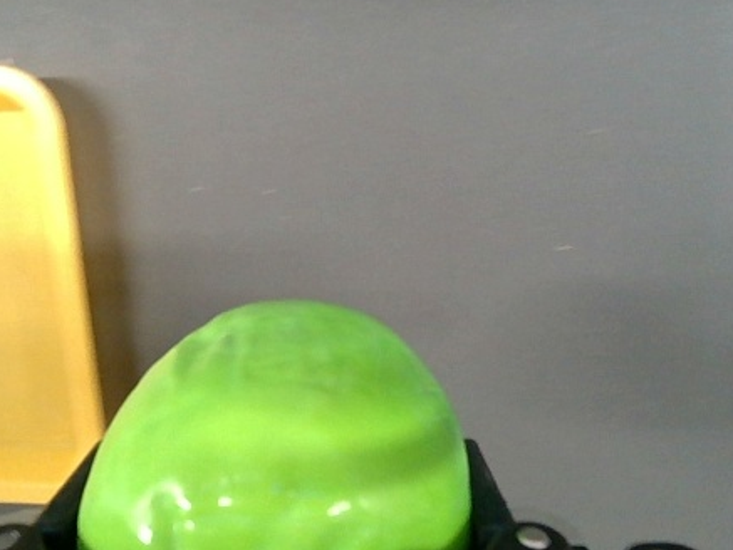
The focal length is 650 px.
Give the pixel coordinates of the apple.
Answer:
[272,475]

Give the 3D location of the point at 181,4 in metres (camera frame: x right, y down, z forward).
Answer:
(-0.100, -0.148, 0.340)

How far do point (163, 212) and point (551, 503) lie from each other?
0.289 m

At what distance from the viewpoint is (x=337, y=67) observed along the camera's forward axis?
34.4cm

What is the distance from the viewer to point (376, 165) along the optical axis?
0.357 metres

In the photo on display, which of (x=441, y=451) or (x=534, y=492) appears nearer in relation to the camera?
(x=441, y=451)

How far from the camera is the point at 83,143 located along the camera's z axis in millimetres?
364

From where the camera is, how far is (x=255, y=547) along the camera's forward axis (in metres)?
0.108

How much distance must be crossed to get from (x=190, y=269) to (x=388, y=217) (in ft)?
0.397

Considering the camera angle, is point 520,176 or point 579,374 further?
point 579,374

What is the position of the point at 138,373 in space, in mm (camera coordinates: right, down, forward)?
(-143, 61, 400)

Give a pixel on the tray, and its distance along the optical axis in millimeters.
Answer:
(86,326), 362 millimeters

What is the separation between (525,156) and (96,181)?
245mm

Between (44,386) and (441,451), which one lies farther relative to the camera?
(44,386)

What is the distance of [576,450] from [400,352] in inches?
11.15

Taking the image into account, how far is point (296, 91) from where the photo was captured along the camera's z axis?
1.144 feet

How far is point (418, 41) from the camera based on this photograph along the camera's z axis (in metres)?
0.338

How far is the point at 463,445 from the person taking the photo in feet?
0.458

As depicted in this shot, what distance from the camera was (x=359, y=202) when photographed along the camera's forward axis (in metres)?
0.363
